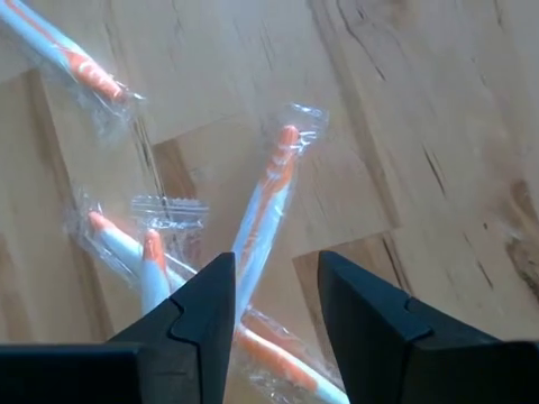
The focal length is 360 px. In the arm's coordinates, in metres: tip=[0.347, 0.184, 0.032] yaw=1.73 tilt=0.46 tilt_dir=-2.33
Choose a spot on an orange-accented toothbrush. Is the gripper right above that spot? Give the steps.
Orange-accented toothbrush: pixel (264, 219)
Where the gripper would land: (301, 248)
Error right in the picture ≈ -0.014 m
Error up in the picture ≈ 0.011 m
Picture right, in the arm's axes = (cos(yaw), sin(yaw)) = (cos(1.73), sin(1.73)) = (-0.159, 0.987)
Picture up, in the arm's axes = (-sin(yaw), cos(yaw)) = (-0.987, -0.159)
Move = error right * picture right + error up * picture up = -0.014 * (-0.159, 0.987) + 0.011 * (-0.987, -0.159) = (-0.009, -0.016) m
Goal = tip + move = (0.347, 0.184) + (-0.009, -0.016) = (0.338, 0.168) m
Distance to move = sqrt((-0.009)^2 + (-0.016)^2) = 0.018 m
Lined up (within 0.02 m)? 0.018 < 0.02, so yes
